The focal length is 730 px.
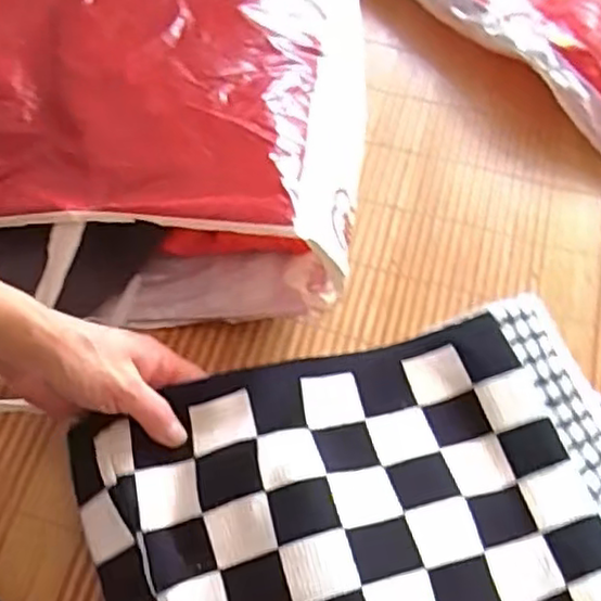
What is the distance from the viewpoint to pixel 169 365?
17.27 inches

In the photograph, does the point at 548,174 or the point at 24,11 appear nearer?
the point at 24,11

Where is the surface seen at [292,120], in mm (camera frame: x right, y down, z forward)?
(-5, -122, 500)

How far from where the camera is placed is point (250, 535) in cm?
41.6

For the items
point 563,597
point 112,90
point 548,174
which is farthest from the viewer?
point 548,174

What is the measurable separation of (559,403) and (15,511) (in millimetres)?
364

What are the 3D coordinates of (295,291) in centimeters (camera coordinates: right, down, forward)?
(-0.4, -0.6, 53.6)

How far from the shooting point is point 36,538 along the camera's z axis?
0.450m

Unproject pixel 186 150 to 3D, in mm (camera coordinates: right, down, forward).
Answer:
(-74, -98, 477)

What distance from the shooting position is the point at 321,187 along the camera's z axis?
474mm

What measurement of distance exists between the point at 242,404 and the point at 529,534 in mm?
187

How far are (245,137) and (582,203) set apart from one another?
308 mm

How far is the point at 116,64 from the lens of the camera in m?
0.510

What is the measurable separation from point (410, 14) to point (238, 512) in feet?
1.744

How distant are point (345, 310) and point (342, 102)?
15.9cm

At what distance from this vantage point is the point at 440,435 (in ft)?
1.512

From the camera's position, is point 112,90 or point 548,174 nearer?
point 112,90

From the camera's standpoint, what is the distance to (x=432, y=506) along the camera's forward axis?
428mm

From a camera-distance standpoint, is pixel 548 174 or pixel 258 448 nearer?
pixel 258 448

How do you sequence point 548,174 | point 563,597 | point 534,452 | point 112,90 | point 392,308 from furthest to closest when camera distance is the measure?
point 548,174
point 392,308
point 112,90
point 534,452
point 563,597

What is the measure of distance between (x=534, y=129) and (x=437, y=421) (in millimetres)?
333

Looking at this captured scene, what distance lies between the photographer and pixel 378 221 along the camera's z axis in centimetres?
59.6

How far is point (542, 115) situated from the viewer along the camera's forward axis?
2.219 feet
